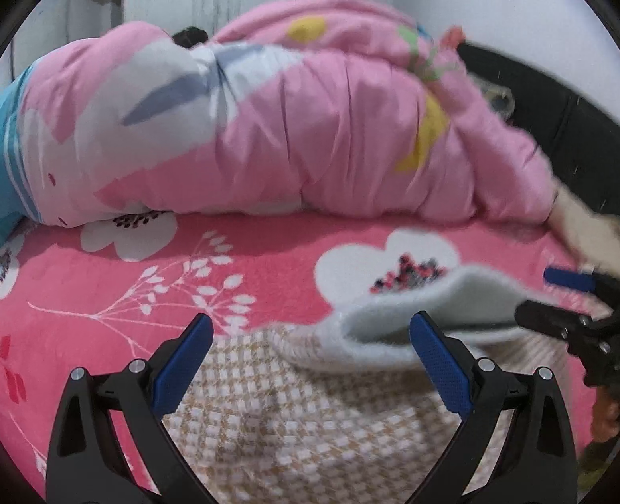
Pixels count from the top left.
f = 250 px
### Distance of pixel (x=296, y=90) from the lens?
Its depth is about 19.9 cm.

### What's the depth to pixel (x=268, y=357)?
Close to 17.4 cm.

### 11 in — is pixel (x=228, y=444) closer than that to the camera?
yes

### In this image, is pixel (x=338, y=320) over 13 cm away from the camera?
no

